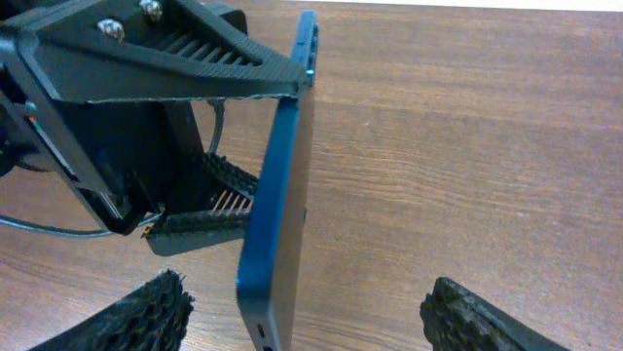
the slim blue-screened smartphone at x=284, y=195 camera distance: 3.2 inches.
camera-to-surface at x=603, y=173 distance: 12.1 inches.
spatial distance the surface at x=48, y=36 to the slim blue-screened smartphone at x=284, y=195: 3.3 inches.
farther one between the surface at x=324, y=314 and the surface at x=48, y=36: The surface at x=324, y=314.
